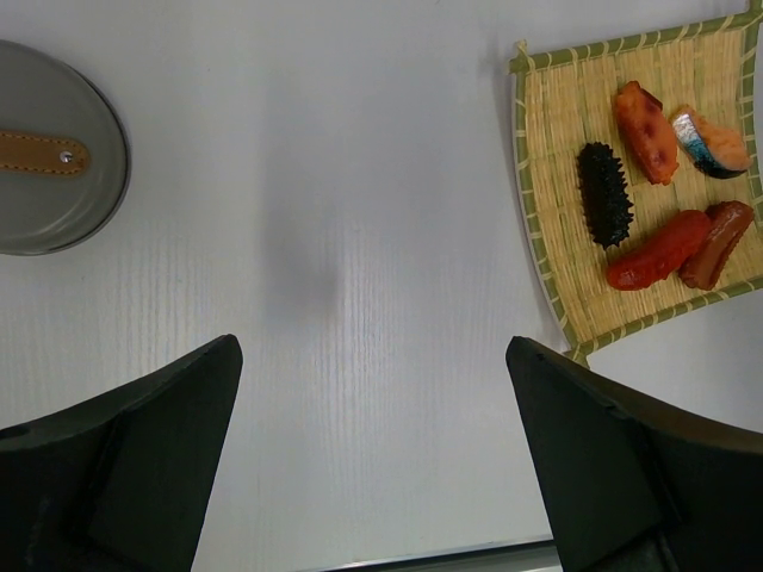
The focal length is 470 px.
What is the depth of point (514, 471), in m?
0.35
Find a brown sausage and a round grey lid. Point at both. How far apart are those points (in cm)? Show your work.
Brown sausage: at (715, 243), depth ≈ 34.8 cm
Round grey lid: at (49, 203), depth ≈ 23.7 cm
Difference across the image ≈ 42.4 cm
Depth difference = 34.8 − 23.7 = 11.1 cm
Straight-line distance = √(difference across the image² + depth difference²) = √(42.4² + 11.1²) = 43.8 cm
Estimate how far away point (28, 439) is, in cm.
7.0
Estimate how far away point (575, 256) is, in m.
0.34
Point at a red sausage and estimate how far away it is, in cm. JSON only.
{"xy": [658, 250], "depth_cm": 32.8}
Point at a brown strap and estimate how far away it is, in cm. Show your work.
Location: (35, 150)
Edge pixels: (42, 173), (46, 136)
Span in the image = √((46 − 42)² + (173 − 136)²) = 37 px
Physical span ≈ 1.8 cm
Distance from the camera = focal length × physical span ÷ span in the image = 470 × 1.8 ÷ 37 = 22.9 cm
